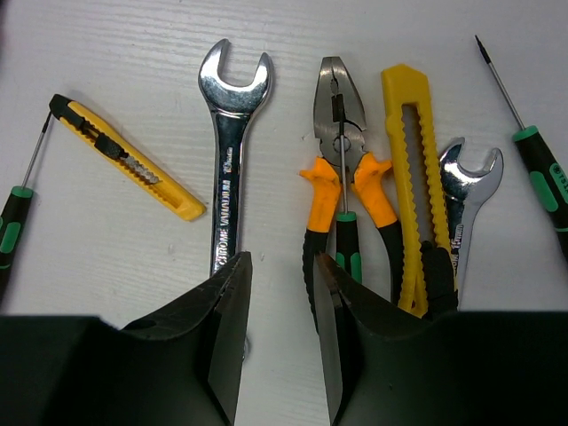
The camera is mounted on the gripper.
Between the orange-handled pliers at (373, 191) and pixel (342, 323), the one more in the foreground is pixel (342, 323).
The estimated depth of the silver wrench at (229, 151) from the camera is 18.1 cm.
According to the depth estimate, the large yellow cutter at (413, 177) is 16.6 cm from the camera.
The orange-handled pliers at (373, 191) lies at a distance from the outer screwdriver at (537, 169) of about 7.4 cm.
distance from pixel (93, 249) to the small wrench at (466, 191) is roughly 20.7 cm
